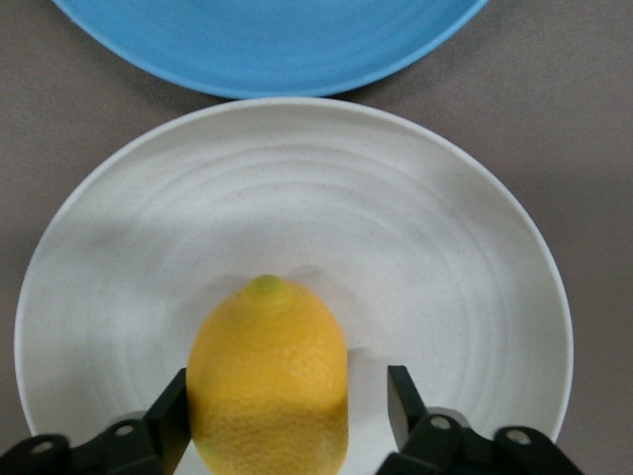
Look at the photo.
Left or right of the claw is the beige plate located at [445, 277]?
right
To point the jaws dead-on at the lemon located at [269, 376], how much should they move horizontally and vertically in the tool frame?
6 millimetres to the left / 19 millimetres up
